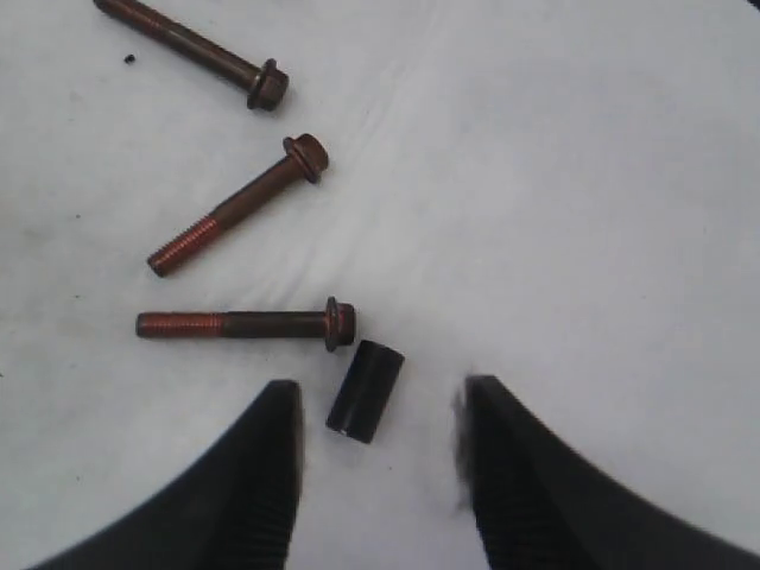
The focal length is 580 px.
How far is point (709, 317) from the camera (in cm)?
27.3
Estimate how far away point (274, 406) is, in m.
0.101
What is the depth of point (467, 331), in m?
0.238
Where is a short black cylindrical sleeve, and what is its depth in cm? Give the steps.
Position in the image: (365, 390)
Edges: (346, 435), (385, 346)
Apparent size = sqrt((385 - 346)^2 + (435 - 346)^2) = 97 px
Actual size ≈ 3.4 cm
Distance from the camera = focal length * actual size / apparent size = 580 * 3.4 / 97 = 20.3 cm
